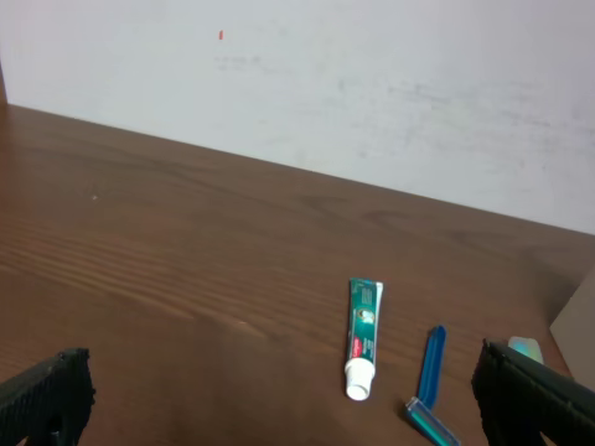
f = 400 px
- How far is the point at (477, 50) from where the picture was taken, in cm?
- 51.5 cm
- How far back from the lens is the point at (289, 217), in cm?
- 49.4 cm
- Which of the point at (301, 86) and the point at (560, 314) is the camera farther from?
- The point at (301, 86)
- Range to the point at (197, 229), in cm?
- 43.7 cm
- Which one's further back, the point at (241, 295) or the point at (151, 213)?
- The point at (151, 213)
